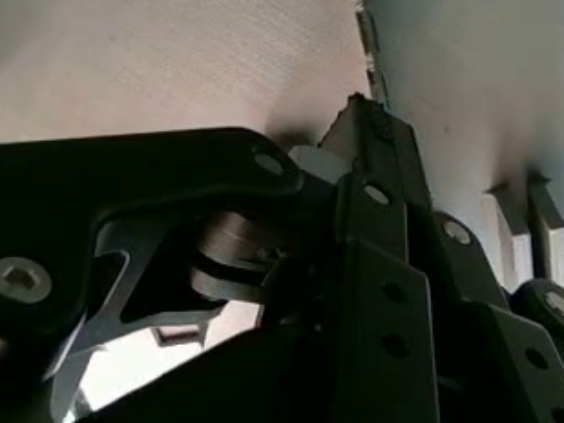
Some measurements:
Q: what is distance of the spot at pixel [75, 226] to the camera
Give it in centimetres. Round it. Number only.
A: 9
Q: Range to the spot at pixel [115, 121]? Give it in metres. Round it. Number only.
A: 0.20
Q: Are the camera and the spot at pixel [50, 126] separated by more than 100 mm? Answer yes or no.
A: Yes.
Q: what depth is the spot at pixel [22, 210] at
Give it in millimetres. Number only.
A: 86
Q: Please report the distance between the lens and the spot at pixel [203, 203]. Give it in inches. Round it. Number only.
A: 4
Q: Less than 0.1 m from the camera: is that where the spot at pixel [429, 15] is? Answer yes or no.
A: No.
